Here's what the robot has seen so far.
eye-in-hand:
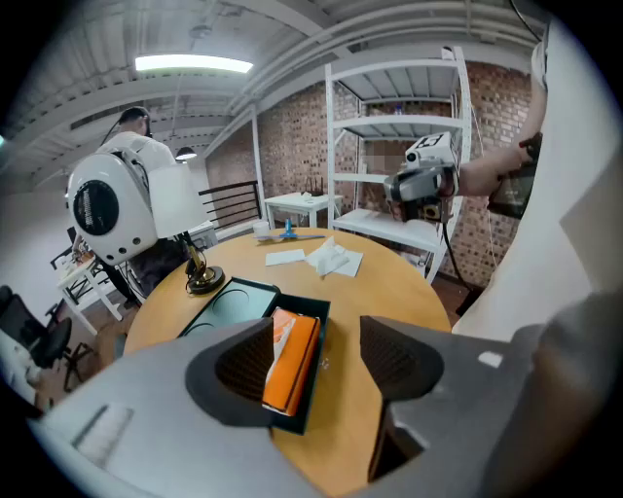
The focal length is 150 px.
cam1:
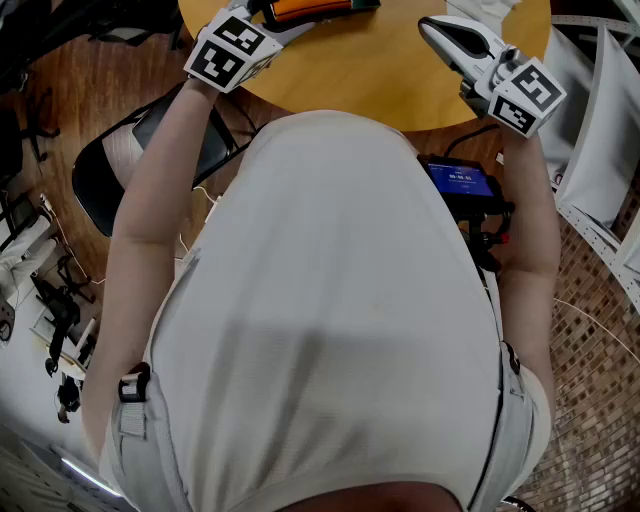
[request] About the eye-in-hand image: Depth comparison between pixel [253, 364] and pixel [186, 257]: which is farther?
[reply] pixel [186, 257]
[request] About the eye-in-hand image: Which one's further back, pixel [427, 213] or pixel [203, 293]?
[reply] pixel [203, 293]
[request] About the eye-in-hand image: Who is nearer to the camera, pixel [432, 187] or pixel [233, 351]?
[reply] pixel [233, 351]
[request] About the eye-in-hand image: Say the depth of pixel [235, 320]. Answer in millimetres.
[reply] 274
